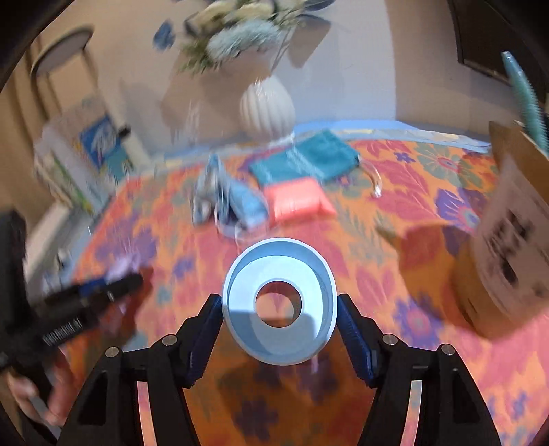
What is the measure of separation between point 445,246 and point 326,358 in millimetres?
137

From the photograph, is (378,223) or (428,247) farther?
(378,223)

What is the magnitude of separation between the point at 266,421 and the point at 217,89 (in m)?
0.52

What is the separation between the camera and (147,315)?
172mm

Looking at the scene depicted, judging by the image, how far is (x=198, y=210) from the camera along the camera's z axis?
0.730ft

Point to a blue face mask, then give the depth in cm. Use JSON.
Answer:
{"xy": [243, 202], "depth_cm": 19.8}

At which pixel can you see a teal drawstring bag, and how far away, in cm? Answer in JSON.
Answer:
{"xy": [305, 159], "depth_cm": 25.9}

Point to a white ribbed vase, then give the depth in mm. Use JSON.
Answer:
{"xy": [267, 106], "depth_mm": 268}

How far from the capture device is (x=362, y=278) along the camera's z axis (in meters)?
0.15

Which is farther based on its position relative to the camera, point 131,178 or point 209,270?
point 131,178

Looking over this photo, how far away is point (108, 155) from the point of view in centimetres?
39.2

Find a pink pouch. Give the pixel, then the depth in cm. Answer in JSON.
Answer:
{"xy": [297, 202], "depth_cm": 18.7}

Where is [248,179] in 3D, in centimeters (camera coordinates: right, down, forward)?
(-3.8, -8.4, 27.1)

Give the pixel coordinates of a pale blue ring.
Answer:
(240,308)

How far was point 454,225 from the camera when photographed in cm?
15.0

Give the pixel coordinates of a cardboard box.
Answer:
(507, 247)

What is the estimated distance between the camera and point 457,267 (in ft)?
0.42

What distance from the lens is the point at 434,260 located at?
13.9 cm

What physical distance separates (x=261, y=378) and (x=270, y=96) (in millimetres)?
340

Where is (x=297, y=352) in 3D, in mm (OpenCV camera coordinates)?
(11, 55, 96)

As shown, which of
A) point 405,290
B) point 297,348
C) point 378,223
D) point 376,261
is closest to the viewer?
point 297,348

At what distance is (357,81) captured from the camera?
29.1 cm

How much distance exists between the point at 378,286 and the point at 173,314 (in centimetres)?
17.4
